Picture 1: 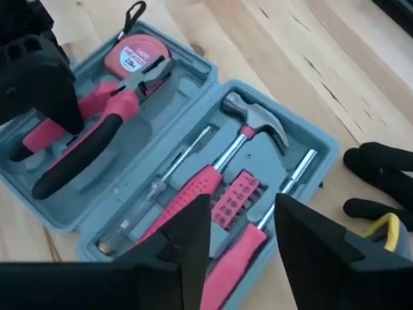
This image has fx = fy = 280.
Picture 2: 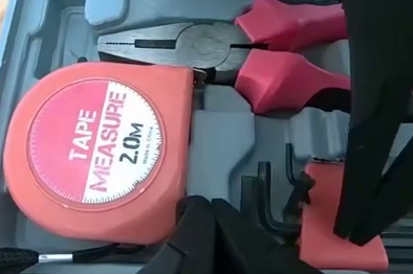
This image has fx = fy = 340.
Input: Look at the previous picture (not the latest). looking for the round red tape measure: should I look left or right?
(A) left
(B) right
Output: (A)
